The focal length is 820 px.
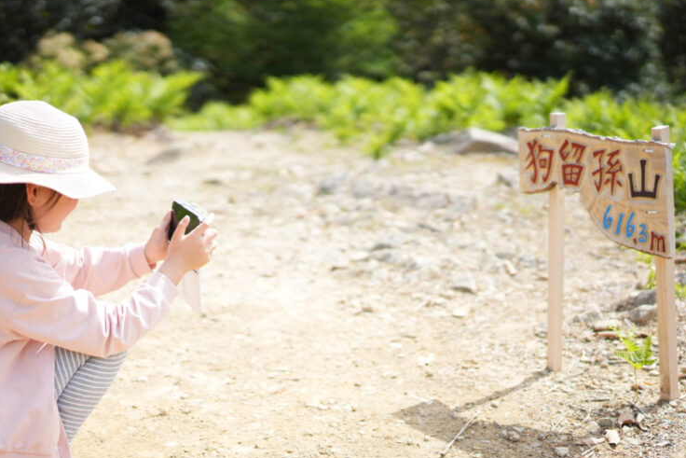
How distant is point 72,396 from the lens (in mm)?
2354

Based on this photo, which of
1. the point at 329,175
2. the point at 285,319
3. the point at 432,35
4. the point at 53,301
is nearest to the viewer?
the point at 53,301

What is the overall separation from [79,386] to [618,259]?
137 inches

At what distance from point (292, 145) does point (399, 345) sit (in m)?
4.69

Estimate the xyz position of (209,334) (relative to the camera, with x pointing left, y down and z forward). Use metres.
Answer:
(0.68, 0.53, 4.11)

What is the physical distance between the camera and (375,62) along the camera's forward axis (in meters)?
13.6

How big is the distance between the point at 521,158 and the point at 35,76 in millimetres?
8266

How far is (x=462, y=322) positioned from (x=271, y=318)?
1.00 meters

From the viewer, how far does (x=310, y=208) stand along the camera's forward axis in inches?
246

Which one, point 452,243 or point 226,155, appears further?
point 226,155

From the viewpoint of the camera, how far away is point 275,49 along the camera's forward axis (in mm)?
13950

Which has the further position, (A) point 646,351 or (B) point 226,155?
(B) point 226,155

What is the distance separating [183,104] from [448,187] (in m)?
7.82

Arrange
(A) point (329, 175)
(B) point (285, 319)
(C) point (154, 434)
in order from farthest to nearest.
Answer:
(A) point (329, 175) > (B) point (285, 319) > (C) point (154, 434)

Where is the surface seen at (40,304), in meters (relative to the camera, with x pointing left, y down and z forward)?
(0.82, 0.20, 2.18)

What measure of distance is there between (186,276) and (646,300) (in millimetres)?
2421

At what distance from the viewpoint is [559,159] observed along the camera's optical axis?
3.44m

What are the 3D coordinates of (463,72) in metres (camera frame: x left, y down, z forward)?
(-1.74, -2.27, 12.03)

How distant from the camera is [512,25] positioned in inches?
451

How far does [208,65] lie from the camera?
14.1 metres

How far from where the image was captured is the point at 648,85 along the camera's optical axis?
1086 centimetres

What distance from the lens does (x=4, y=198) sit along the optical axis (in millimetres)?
2242

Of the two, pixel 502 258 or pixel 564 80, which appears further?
pixel 564 80
